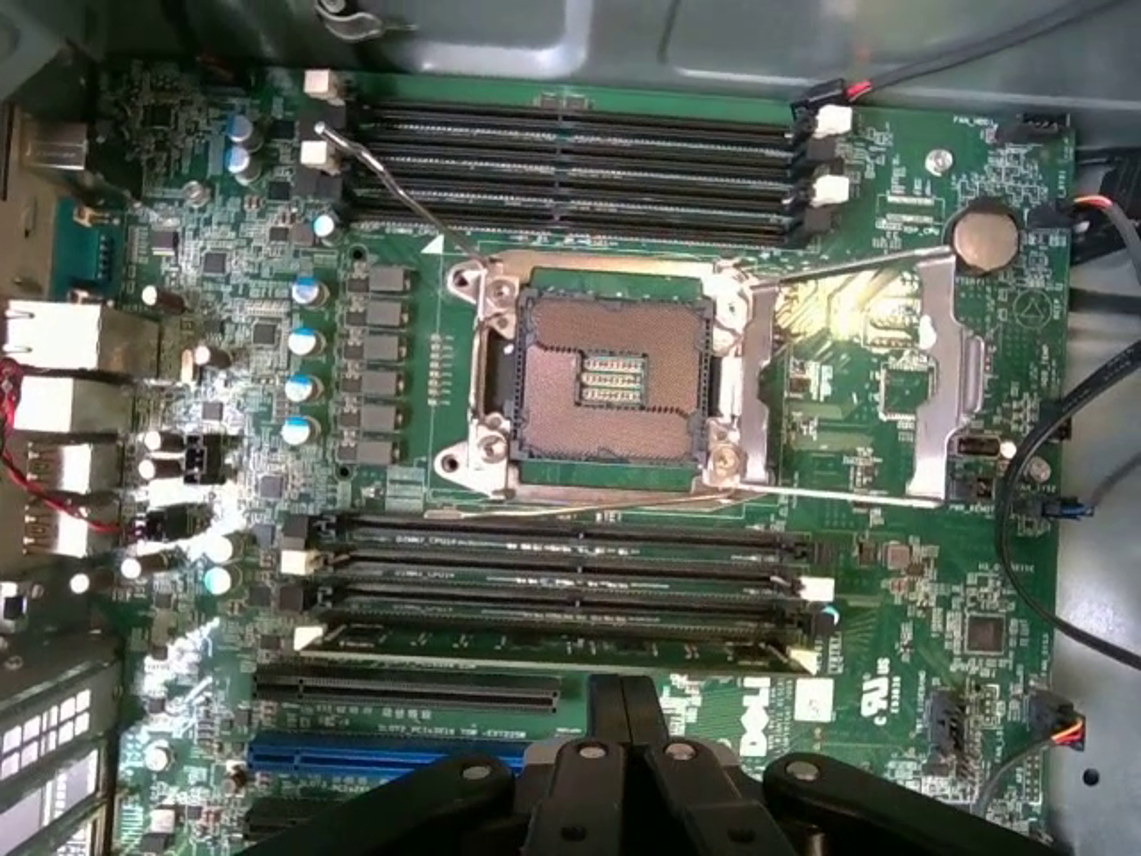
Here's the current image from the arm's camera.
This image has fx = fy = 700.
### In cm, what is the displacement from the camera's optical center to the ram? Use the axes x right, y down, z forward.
(-0.5, 5.9, 20.1)

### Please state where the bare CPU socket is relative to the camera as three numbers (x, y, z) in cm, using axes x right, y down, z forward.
(1.2, -1.5, 21.6)

